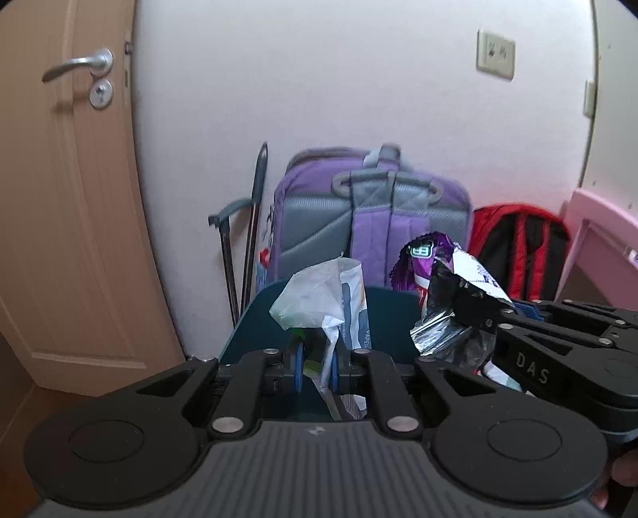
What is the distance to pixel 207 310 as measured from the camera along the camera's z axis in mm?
756

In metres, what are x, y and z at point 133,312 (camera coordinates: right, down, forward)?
(-0.454, 0.121, 0.636)

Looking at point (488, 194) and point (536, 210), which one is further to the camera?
point (488, 194)

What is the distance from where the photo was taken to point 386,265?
16.36 inches

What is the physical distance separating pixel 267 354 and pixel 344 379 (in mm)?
28

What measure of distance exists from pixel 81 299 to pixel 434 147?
88.5 centimetres

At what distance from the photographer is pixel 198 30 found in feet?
1.33

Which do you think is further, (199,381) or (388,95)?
(388,95)

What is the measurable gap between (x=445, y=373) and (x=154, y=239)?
0.73 meters

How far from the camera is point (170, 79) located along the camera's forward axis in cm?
46.1

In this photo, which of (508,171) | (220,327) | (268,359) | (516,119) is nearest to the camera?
(268,359)

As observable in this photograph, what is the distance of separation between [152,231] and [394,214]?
56.4 centimetres

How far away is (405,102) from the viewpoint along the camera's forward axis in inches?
18.38

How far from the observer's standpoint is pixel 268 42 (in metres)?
0.43

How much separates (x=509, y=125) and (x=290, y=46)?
0.44m

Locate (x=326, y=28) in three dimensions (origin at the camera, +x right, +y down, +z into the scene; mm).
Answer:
(19, -416, 407)

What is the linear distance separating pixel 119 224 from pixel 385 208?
1.693 ft

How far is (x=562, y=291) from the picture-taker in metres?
0.56

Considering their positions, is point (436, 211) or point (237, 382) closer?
point (237, 382)

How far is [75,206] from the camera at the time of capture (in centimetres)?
47.2

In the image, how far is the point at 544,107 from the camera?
16.29 inches

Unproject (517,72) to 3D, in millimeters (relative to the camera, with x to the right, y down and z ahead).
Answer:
(393, -375, 391)

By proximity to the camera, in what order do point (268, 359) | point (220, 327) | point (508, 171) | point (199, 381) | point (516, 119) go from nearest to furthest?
point (199, 381) → point (268, 359) → point (516, 119) → point (508, 171) → point (220, 327)
